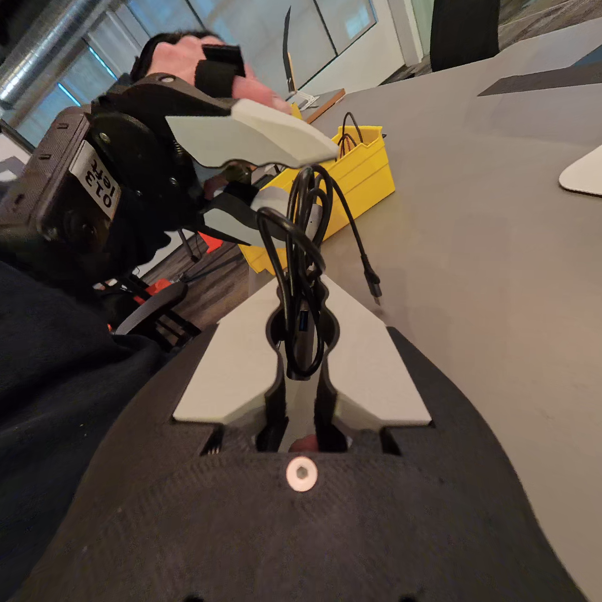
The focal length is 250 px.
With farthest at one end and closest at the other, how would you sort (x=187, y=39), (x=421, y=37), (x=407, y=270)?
(x=421, y=37) → (x=407, y=270) → (x=187, y=39)

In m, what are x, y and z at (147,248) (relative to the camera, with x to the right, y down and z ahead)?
(-0.203, -0.069, 0.334)

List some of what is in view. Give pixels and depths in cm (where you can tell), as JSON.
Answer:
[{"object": "grey table", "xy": [488, 293], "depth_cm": 22.5}, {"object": "yellow bin", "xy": [358, 182], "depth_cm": 41.2}, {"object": "free cable plug", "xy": [374, 286]}]

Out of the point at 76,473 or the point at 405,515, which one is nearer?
the point at 405,515

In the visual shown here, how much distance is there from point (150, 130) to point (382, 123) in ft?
2.655

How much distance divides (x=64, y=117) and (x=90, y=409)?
0.781ft

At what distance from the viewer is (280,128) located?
12.6cm

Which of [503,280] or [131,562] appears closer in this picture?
[131,562]

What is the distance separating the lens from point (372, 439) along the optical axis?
0.059 meters

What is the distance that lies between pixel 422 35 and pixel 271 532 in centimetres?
581.8

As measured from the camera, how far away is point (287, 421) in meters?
0.255

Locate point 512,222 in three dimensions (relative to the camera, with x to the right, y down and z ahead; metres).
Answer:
(0.217, -0.081, 0.260)

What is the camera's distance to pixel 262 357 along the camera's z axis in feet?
0.264

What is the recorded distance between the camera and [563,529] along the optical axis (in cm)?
12.5

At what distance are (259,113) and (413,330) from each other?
0.213 meters

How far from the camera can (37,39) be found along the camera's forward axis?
9.426 ft

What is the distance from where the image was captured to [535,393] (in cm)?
16.4

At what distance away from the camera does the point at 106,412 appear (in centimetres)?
24.7
